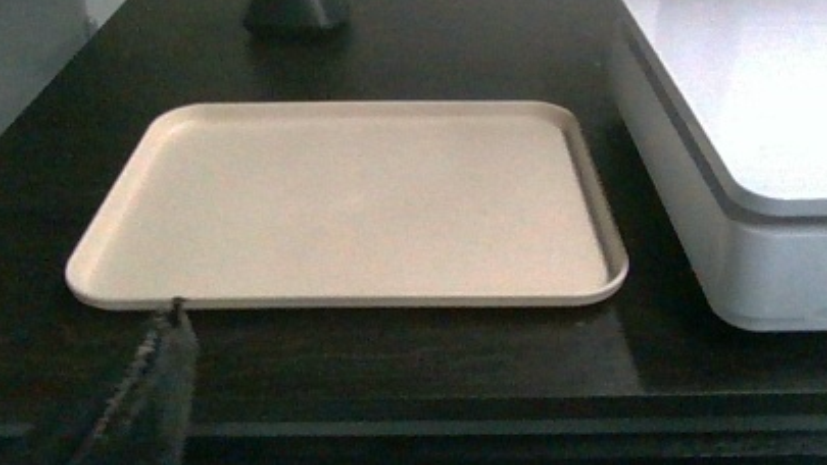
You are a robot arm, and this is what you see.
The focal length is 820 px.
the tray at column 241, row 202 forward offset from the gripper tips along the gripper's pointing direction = 35.4 cm
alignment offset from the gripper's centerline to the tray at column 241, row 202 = left by 12.8 cm; down by 21.6 cm
